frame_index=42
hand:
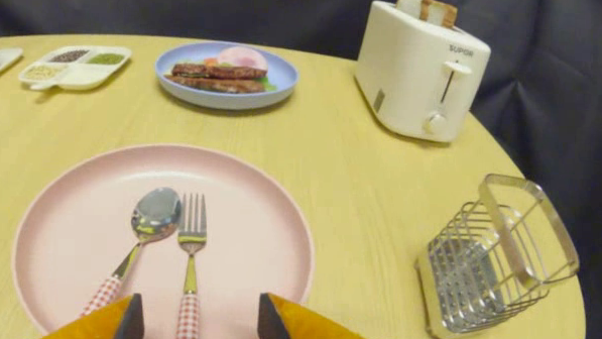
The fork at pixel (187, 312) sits 156 mm from the camera.
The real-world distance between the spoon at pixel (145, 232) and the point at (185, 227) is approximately 30 mm.
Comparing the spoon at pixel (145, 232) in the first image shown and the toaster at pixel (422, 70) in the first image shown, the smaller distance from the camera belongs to the spoon.
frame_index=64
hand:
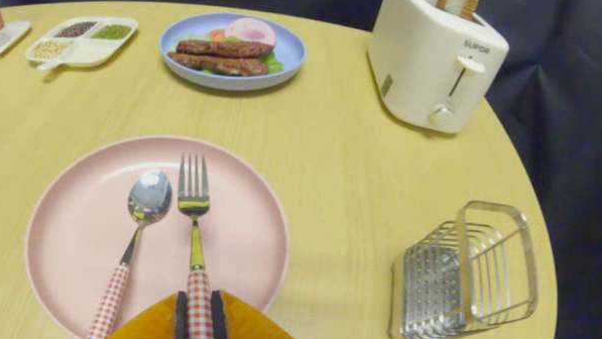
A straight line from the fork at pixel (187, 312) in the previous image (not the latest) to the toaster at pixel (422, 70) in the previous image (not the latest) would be 367 mm long.
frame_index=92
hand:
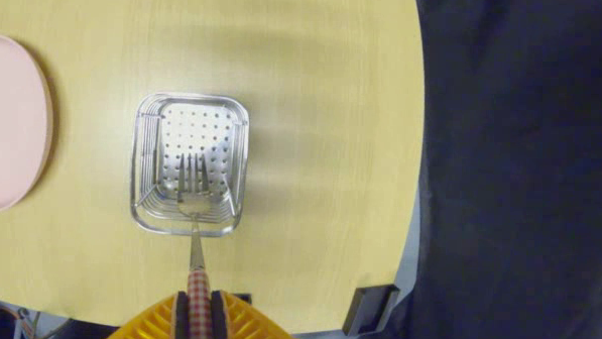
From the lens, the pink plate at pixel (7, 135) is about 230 mm away.
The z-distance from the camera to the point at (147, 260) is 288 mm.
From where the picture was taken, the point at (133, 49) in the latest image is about 264 mm away.
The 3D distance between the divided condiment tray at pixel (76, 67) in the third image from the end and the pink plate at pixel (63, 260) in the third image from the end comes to 359 mm.
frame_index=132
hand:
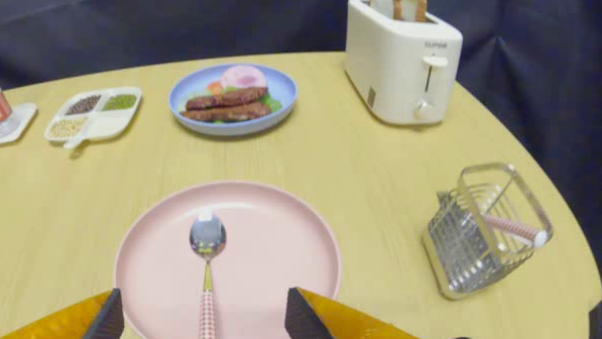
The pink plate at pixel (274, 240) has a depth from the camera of 308 mm.
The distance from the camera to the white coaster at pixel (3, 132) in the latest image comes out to 384 mm.
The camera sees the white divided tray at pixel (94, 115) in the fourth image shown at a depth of 432 mm.
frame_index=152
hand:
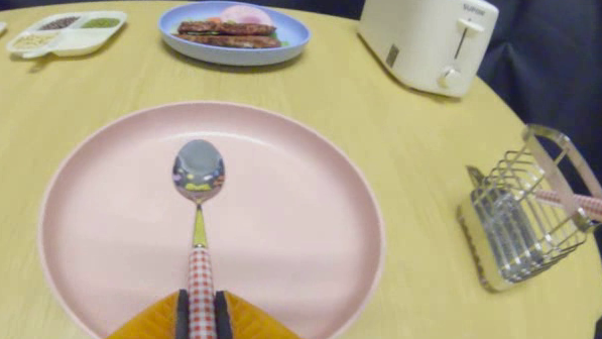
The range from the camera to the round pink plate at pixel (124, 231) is 164 mm.
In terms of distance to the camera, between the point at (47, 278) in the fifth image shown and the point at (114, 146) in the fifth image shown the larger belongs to the point at (114, 146) in the fifth image shown.
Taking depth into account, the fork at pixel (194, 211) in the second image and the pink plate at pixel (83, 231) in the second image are 103 mm apart.
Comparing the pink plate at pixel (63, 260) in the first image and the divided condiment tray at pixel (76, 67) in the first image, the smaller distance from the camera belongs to the pink plate.
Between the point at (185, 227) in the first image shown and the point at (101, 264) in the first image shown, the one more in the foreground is the point at (101, 264) in the first image shown.
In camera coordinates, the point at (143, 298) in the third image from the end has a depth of 290 mm.
